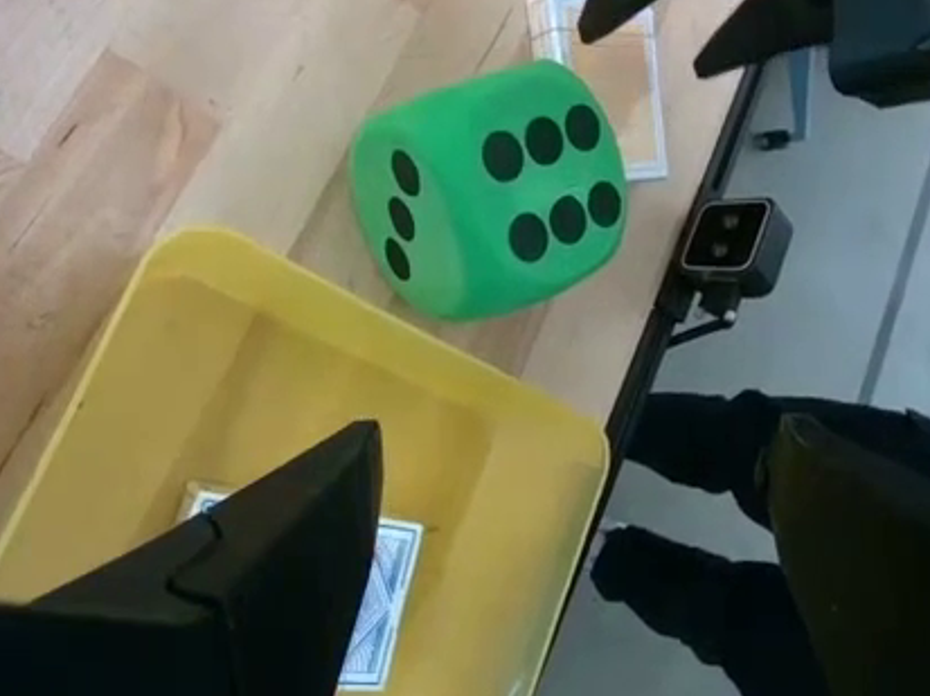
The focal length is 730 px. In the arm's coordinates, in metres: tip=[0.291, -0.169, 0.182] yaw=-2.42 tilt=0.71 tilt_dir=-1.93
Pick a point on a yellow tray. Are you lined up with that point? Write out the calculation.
Yellow tray: pixel (230, 336)
Going straight down, the gripper lands at: (217, 359)
Error right in the picture ~ 0.005 m
Error up in the picture ~ 0.007 m
Picture right, in the arm's axes = (cos(yaw), sin(yaw)) = (cos(-2.42), sin(-2.42)) = (-0.751, -0.661)
Picture up, in the arm's axes = (-sin(yaw), cos(yaw)) = (0.661, -0.751)
Move = error right * picture right + error up * picture up = 0.005 * (-0.751, -0.661) + 0.007 * (0.661, -0.751) = (0.001, -0.009) m
New position = tip + move = (0.291, -0.169) + (0.001, -0.009) = (0.292, -0.178) m
Length of the move = sqrt(0.001**2 + (-0.009)**2) = 0.009 m
Lined up (within 0.02 m)? 0.009 < 0.02, so yes
